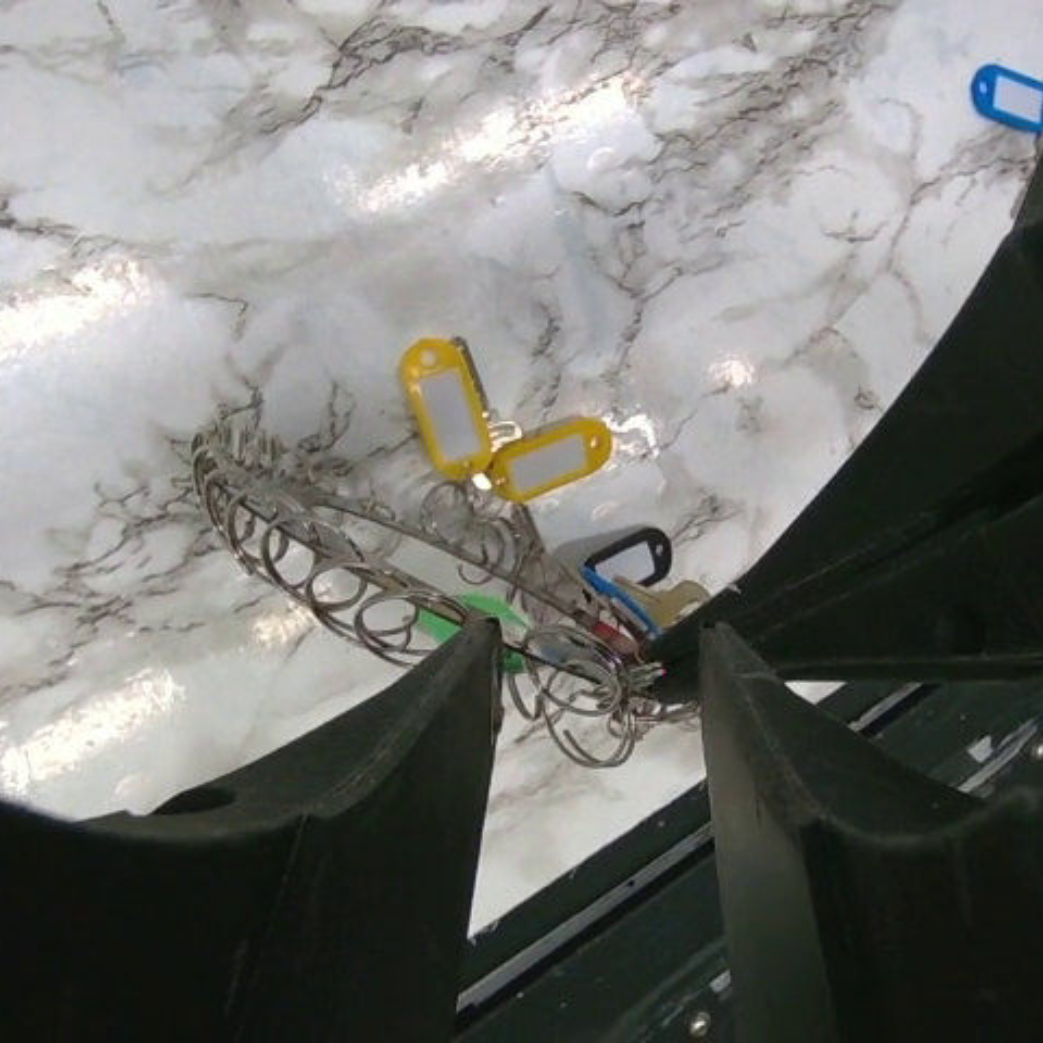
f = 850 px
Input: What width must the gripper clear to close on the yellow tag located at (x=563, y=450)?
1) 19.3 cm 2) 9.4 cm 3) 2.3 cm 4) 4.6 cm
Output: 3
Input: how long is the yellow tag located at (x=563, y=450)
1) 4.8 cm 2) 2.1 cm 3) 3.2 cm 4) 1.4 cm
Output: 1
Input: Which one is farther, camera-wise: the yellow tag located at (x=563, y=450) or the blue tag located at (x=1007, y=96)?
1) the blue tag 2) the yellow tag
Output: 1
